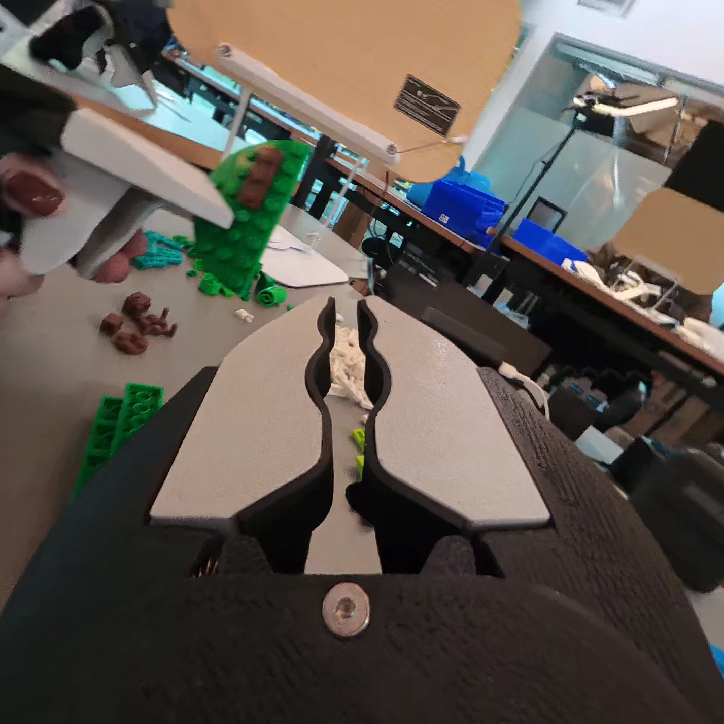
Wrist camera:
Input: Which one's further back, the small brown brick at pixel column 261, row 176 or the point at column 505, row 242?
Output: point at column 505, row 242
Input: Between the point at column 578, row 188 and the point at column 49, row 535, which is at greater depth?
Output: point at column 578, row 188
Input: How distant is the point at column 165, row 546 from the small brown brick at pixel column 261, row 176, in cm? Leave out the unit.
Output: 12.6
Input: The point at column 281, row 584 closer than the point at column 554, row 357? Reply YES or NO.
Output: YES.
Input: Estimate the distance from the camera to the point at column 580, row 282. [cm] Leave out the unit.
Output: 148.1
Input: What distance separates the point at column 580, row 282 from the point at column 49, row 535, in cm? Leave out the unit.
Output: 167.7
Input: If I'm looking through this camera, how far away is the point at column 165, row 546, in cm? Leave out the unit.
Output: 6.2
